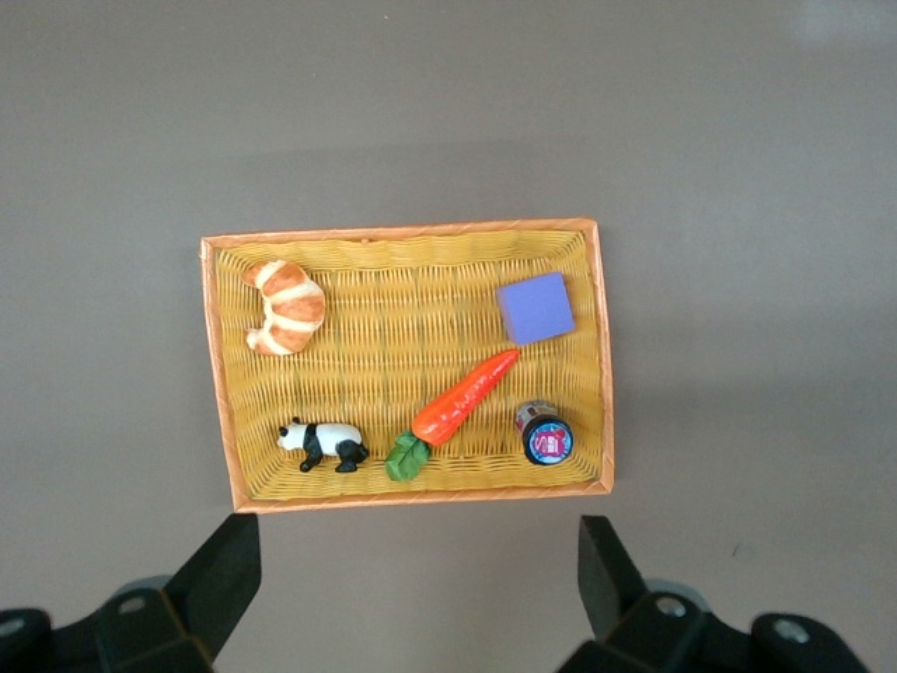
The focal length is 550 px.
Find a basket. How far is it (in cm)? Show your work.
Position in the image: (412, 321)
Endpoints: (213, 375), (609, 353)
Apparent size = √((609 - 213)² + (375 - 353)²) = 397 px
Actual size ≈ 39.8 cm
Distance = focal length × actual size / apparent size = 550 × 39.8 / 397 = 55.1 cm
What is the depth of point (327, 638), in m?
0.64
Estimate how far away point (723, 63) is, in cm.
59.0
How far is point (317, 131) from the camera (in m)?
0.58
